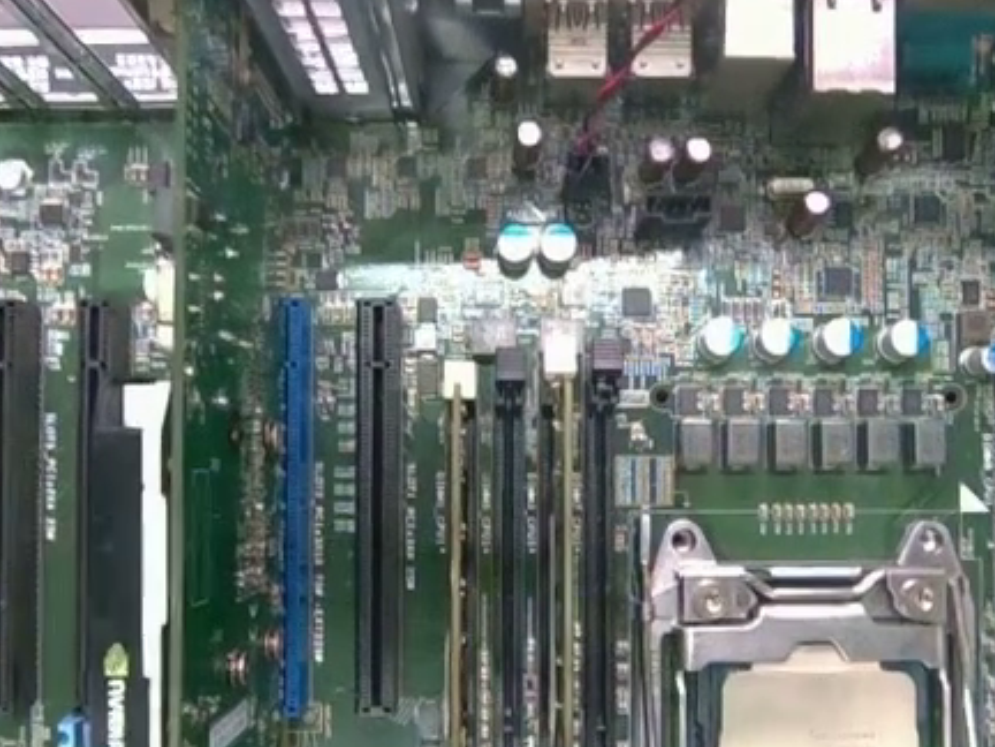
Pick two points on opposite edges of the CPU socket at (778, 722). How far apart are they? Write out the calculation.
Physical size ≈ 7.5 cm
Endpoints: (641, 721), (978, 724)
Apparent size = √((978 − 641)² + (724 − 721)²) = 337 px
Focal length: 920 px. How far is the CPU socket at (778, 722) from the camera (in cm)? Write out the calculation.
Depth = focal length × physical size ÷ apparent size = 920 × 7.5 ÷ 337 = 20.5 cm
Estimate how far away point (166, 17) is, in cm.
14.0
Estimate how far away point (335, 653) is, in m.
0.20
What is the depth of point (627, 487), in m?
0.20
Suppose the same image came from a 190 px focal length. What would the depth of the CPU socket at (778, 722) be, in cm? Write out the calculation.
Depth = focal length × physical size ÷ apparent size = 190 × 7.5 ÷ 337 = 4.2 cm
